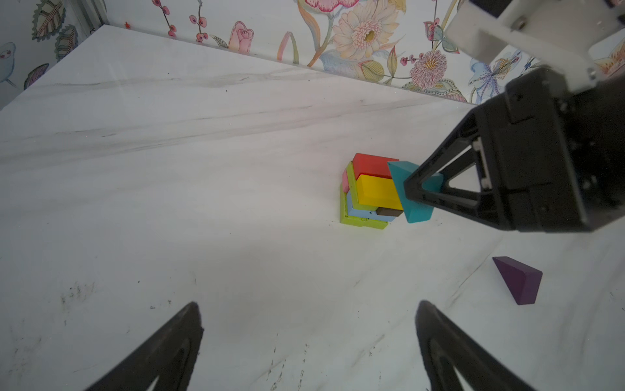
How far forward along the gripper's pointing direction does the tower at (368,193) sit relative to the gripper's fingertips? Use a full sentence.

Projected onto the approach axis, the distance from the fingertips to the tower at (368,193) comes to 0.155 m.

